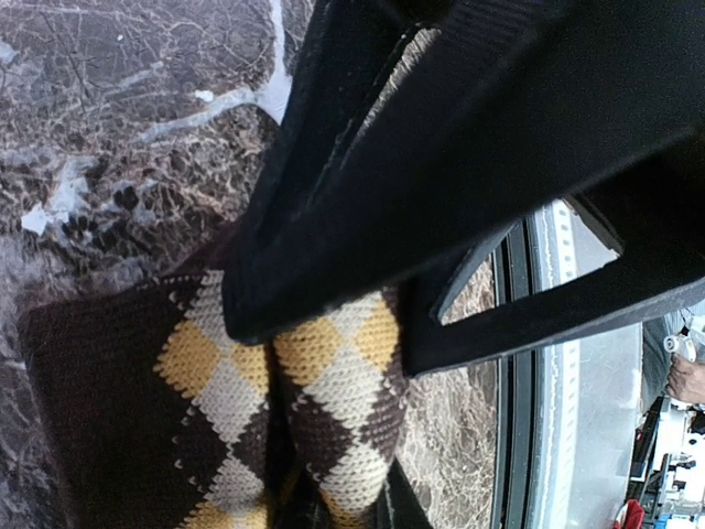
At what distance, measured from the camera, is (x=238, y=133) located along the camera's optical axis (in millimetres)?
97

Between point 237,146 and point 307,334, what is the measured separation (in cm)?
5.7

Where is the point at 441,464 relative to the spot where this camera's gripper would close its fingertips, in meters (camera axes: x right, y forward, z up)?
(0.038, 0.046, -0.029)

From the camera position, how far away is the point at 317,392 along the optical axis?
69mm

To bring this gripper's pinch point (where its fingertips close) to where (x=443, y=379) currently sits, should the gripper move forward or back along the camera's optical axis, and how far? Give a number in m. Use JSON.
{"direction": "forward", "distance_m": 0.050}

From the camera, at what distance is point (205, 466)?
0.219ft

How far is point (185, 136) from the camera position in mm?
87

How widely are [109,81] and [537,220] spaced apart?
0.222 m

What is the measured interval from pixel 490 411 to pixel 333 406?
0.124m

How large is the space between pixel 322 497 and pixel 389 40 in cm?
8.2

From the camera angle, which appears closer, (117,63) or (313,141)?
(313,141)

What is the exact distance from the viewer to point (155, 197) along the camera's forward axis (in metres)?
0.082

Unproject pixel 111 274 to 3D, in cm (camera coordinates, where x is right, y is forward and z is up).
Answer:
(-5.2, 7.4, -0.2)

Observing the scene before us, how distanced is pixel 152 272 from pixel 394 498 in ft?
0.235

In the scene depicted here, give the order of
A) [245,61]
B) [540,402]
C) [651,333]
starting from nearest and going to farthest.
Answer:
[245,61]
[540,402]
[651,333]

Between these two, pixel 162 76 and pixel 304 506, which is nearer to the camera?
pixel 304 506

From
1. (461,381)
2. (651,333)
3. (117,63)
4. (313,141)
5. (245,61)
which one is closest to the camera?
(313,141)

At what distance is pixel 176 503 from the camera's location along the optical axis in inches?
2.50

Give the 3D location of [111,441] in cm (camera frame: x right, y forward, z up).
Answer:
(-4.8, 6.3, -3.6)

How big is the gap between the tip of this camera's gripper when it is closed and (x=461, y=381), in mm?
74

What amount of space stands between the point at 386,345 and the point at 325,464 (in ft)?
0.090

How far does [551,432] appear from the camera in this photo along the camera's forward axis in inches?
7.82

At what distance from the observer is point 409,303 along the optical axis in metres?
0.084

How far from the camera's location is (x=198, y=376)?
0.221ft

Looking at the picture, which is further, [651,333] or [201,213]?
[651,333]

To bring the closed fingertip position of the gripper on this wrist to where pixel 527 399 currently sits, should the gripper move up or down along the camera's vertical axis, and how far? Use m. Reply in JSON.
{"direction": "down", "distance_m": 0.022}

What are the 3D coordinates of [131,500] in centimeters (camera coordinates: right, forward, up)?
(-4.5, 6.1, -5.0)
